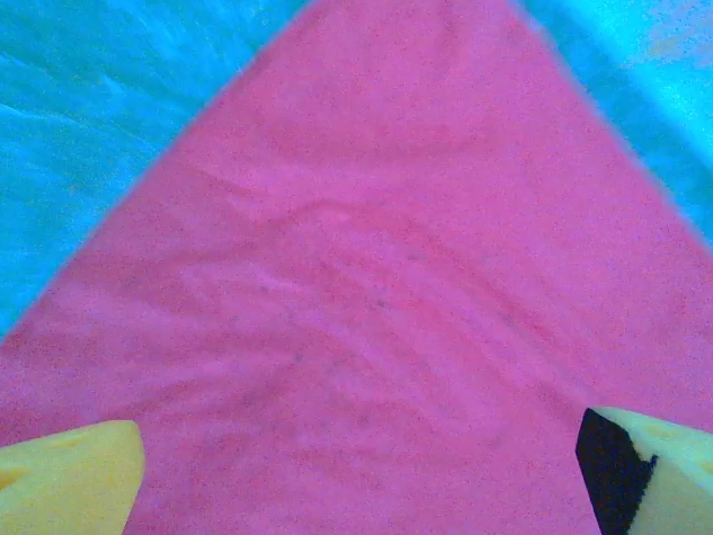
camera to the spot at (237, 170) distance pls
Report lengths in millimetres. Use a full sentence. The distance between the lens and the spot at (237, 170) is 215mm.
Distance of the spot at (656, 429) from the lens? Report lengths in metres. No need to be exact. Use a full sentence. From the viewpoint of this photo, the spot at (656, 429) is 0.08m away.
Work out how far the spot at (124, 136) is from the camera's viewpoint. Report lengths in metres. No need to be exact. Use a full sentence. The range from the camera to the spot at (124, 136) is 0.20m.
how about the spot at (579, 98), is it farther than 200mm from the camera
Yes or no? yes
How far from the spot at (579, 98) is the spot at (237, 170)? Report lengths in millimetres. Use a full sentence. Measured point to point, the spot at (237, 170) and the spot at (579, 98) are 240mm apart.
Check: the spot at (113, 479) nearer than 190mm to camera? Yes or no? yes
